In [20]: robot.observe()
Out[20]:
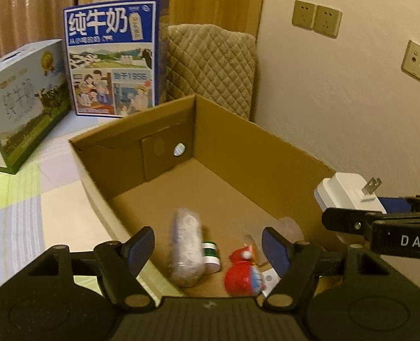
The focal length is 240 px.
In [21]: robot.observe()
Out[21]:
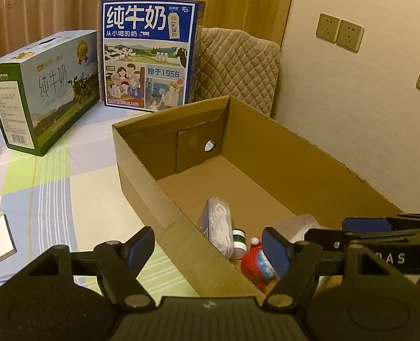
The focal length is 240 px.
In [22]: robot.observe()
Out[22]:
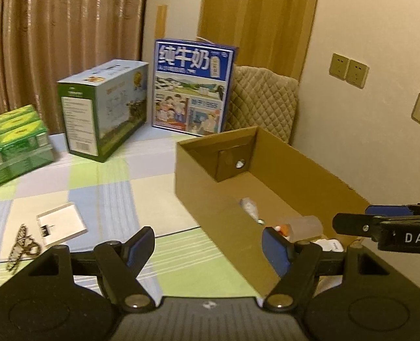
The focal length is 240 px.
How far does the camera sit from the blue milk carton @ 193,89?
66.2 cm
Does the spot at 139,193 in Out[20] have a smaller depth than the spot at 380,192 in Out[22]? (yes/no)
Yes
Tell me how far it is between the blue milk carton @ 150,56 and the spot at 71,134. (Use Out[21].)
25.0 cm
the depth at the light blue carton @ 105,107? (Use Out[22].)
52.2 cm
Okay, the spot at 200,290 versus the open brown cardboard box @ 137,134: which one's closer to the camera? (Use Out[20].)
The spot at 200,290
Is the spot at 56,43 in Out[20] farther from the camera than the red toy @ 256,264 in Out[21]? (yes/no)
Yes
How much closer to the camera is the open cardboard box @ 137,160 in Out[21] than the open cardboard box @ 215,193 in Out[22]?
12.0 cm
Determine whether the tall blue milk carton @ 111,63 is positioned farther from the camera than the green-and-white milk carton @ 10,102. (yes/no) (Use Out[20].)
Yes
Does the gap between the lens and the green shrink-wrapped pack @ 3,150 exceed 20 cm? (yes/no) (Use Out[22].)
Yes
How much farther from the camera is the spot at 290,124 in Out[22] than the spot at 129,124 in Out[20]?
65.8 cm
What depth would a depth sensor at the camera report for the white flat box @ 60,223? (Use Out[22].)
40.1 cm
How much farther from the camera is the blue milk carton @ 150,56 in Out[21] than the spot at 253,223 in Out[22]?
18.4 cm
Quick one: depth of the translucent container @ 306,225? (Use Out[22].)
44.3 cm
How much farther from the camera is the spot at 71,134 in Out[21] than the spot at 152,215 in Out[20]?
12.9 cm
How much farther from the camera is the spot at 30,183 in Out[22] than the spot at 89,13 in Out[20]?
8.4 cm
